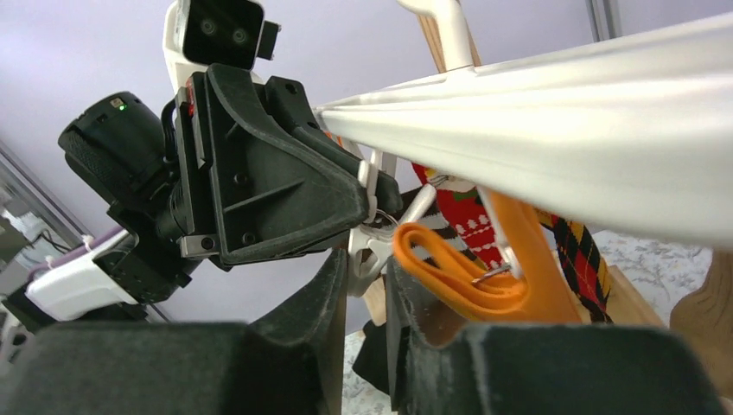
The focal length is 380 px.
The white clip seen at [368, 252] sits 0.6 cm from the gripper's fingertips.
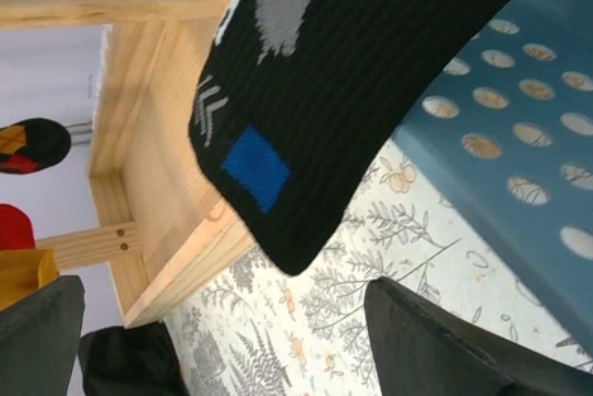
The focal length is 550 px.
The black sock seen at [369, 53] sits 7.1 cm from the gripper's fingertips.
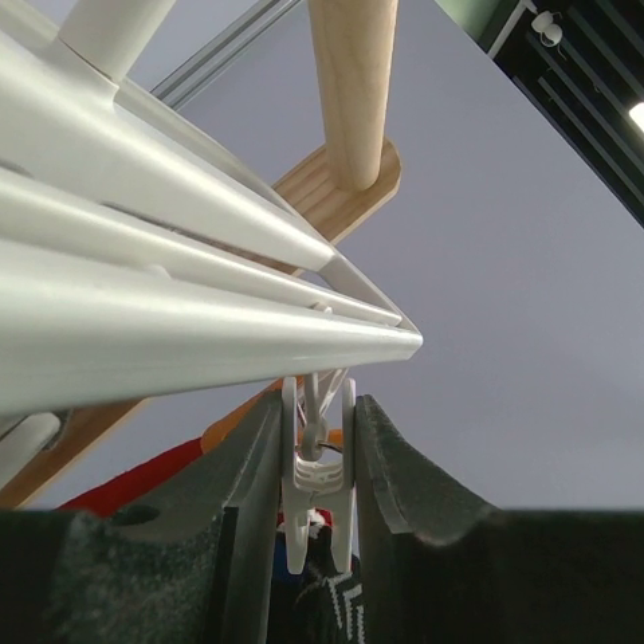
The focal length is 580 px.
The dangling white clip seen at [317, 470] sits 1.9 cm from the gripper's fingertips.
